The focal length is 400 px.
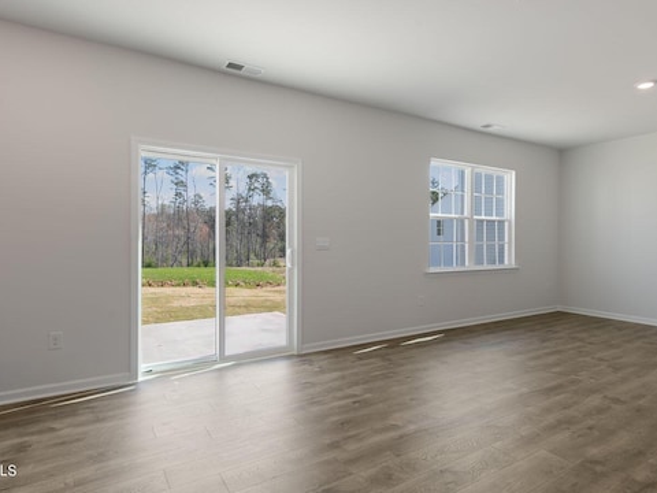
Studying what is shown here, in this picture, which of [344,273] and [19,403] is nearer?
[19,403]

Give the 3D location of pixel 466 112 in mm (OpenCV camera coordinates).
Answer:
(1740, -1682, 5005)

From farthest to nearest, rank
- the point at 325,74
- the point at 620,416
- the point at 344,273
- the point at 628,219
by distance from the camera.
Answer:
the point at 628,219 > the point at 344,273 > the point at 325,74 > the point at 620,416

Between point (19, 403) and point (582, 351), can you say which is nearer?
point (19, 403)

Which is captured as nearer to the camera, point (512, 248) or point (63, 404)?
point (63, 404)

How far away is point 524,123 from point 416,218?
2026mm

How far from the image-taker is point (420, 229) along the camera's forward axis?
5290 millimetres

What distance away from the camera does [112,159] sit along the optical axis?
11.4ft

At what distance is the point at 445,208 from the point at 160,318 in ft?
12.9

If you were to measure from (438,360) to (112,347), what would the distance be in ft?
9.78

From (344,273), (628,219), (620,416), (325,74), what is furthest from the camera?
(628,219)

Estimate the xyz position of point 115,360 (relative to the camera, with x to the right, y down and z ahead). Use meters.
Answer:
(-1.78, 0.96, 3.49)

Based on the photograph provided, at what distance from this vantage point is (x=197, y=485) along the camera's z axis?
201cm

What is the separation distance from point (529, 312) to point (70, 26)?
266 inches

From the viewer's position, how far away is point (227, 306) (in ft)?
13.4

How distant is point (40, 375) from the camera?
3.22 meters

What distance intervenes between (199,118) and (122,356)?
2.21m

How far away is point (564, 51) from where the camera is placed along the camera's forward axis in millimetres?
3287

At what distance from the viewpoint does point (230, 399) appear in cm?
311

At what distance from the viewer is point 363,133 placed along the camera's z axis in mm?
4793

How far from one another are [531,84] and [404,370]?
313 centimetres

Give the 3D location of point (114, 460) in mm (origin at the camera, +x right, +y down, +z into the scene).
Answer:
(-1161, 1166, 2263)

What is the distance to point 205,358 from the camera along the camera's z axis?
3982 mm
